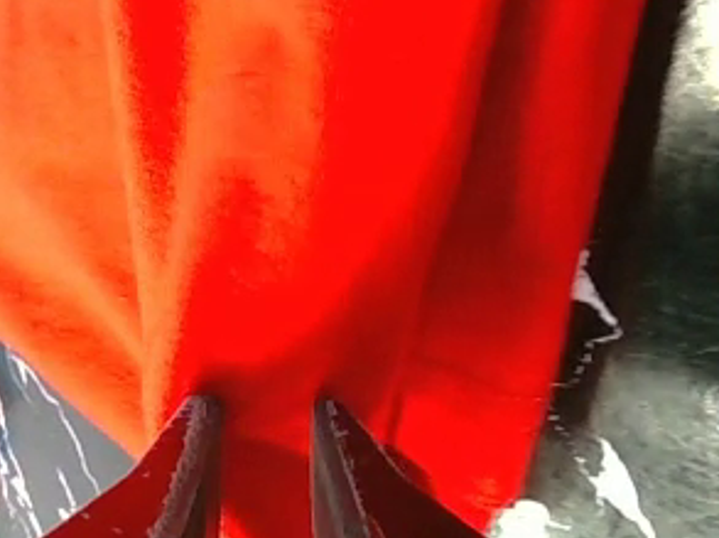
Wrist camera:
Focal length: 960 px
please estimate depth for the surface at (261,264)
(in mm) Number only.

142

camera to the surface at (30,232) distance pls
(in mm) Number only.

187

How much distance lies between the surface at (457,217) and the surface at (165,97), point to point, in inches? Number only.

1.9

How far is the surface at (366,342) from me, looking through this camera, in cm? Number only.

14.8

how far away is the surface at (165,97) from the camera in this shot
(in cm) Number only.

14.9

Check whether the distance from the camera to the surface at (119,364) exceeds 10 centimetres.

Yes

